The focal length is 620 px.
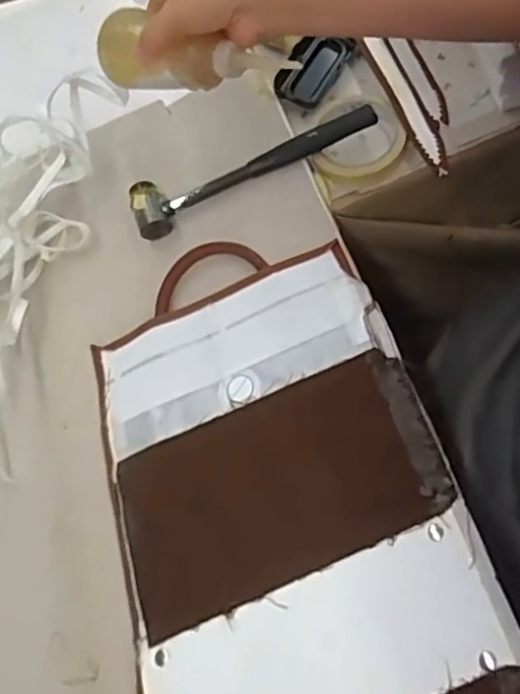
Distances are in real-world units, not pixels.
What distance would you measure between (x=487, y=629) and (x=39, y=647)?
305 mm

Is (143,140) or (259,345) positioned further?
(143,140)

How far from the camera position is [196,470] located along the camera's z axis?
1.663ft

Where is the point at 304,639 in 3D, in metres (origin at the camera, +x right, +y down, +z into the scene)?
(0.034, 0.181, 0.455)

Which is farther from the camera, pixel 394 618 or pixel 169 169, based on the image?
pixel 169 169

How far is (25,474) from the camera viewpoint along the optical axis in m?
0.547

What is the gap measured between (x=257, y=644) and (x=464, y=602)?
0.455 feet

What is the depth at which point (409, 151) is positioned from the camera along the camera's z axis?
1.762 ft

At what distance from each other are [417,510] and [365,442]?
2.22 inches

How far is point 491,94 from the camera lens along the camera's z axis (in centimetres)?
54.4

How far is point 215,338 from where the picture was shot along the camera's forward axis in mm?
524

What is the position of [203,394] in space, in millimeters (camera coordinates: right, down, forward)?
(-41, 31, 519)

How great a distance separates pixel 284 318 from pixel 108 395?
0.519ft

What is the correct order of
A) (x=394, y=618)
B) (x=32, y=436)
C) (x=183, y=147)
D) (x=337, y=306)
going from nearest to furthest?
(x=394, y=618), (x=337, y=306), (x=32, y=436), (x=183, y=147)

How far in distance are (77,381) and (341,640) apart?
0.286 metres

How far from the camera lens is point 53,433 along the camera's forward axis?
55.3cm

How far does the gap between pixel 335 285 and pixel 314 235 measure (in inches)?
3.47

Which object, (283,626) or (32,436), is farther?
(32,436)

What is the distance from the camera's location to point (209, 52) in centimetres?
45.6

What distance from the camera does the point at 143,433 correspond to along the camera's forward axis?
1.723ft

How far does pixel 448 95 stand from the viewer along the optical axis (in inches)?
21.92

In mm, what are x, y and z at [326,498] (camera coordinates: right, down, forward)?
(51, 100, 472)

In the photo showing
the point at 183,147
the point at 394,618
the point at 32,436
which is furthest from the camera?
the point at 183,147
